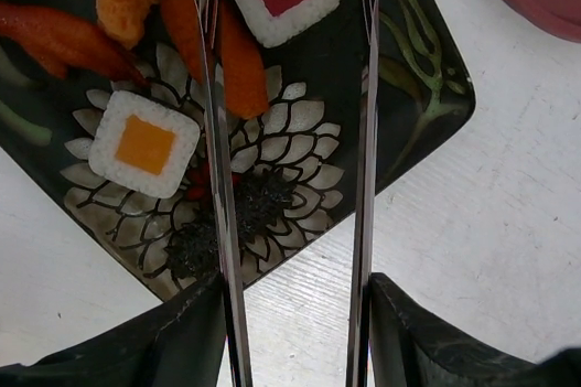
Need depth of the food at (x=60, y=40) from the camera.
17.7 cm
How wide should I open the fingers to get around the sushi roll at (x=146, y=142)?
4.0 cm
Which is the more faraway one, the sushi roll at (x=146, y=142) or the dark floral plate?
The dark floral plate
